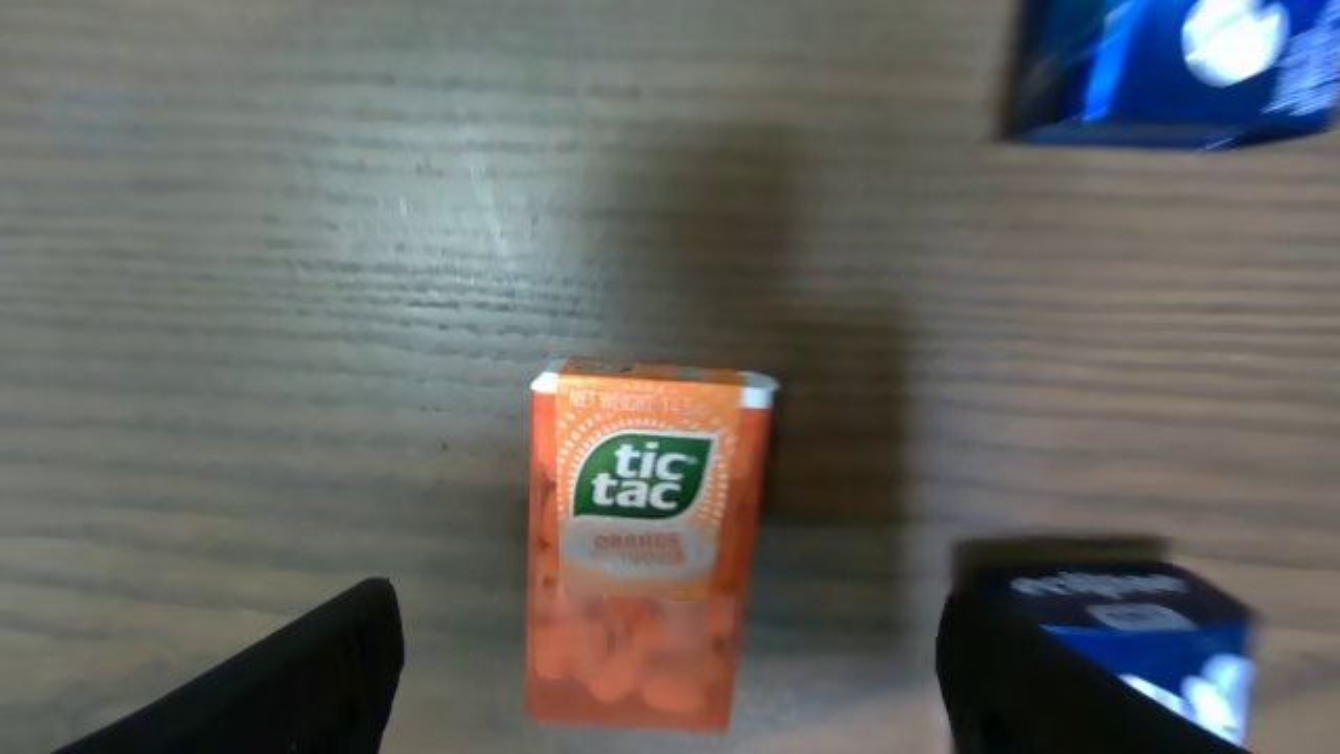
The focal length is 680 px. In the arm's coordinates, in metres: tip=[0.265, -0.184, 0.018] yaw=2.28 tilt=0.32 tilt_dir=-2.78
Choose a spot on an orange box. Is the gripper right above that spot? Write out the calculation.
Orange box: at (650, 430)
Going straight down, the gripper lands at: (649, 546)
Gap right in the image ~ -0.001 m
Gap up in the image ~ 0.025 m
Image right, in the arm's axes = (cos(yaw), sin(yaw)) = (cos(2.28), sin(2.28)) = (-0.651, 0.759)
Image up, in the arm's axes = (-sin(yaw), cos(yaw)) = (-0.759, -0.651)
Move = gap right * image right + gap up * image up = -0.001 * (-0.651, 0.759) + 0.025 * (-0.759, -0.651) = (-0.018, -0.017) m
New position = tip + move = (0.265, -0.184) + (-0.018, -0.017) = (0.247, -0.201) m
Distance to move = sqrt((-0.018)**2 + (-0.017)**2) = 0.025 m
Lined up (within 0.02 m)? 0.025 >= 0.02, so no
